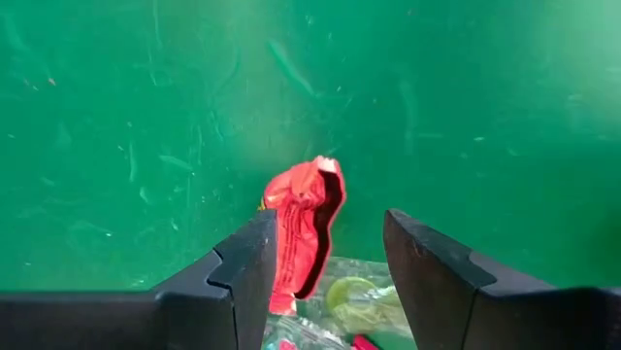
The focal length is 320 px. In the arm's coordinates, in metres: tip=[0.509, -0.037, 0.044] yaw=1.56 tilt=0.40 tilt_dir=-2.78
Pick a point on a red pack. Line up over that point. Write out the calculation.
Red pack: at (305, 192)
Going straight down, the gripper lands at: (345, 212)
Offset right in the image ≈ -0.015 m
Offset up in the image ≈ 0.011 m
Image right, in the arm's axes = (cos(yaw), sin(yaw)) = (cos(1.56), sin(1.56)) = (0.011, 1.000)
Image up, in the arm's axes = (-sin(yaw), cos(yaw)) = (-1.000, 0.011)
Move = offset right × image right + offset up × image up = -0.015 × (0.011, 1.000) + 0.011 × (-1.000, 0.011) = (-0.011, -0.015) m
Goal = tip + move = (0.509, -0.037) + (-0.011, -0.015) = (0.498, -0.052) m
Distance to move = √((-0.011)² + (-0.015)²) = 0.019 m
Lined up to begin with (within 0.02 m)? 0.019 < 0.02, so yes
